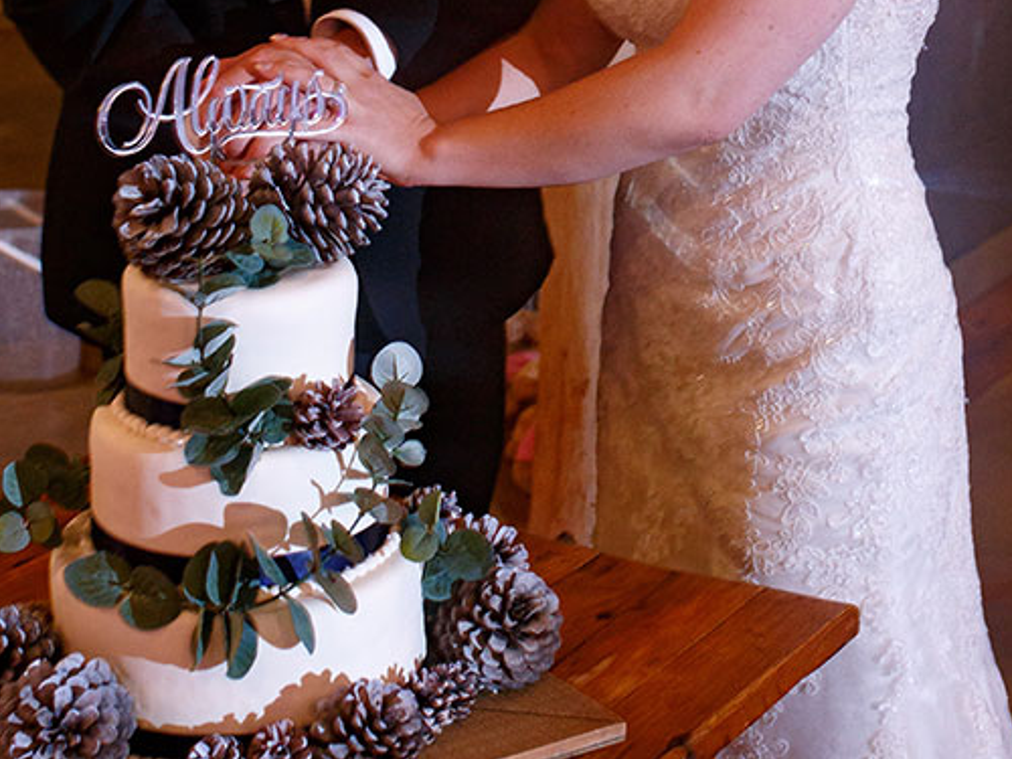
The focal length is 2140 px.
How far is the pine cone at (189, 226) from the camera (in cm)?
146.8
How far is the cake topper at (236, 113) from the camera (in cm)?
173.5
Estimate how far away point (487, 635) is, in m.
1.600
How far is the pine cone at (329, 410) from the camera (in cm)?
144.9
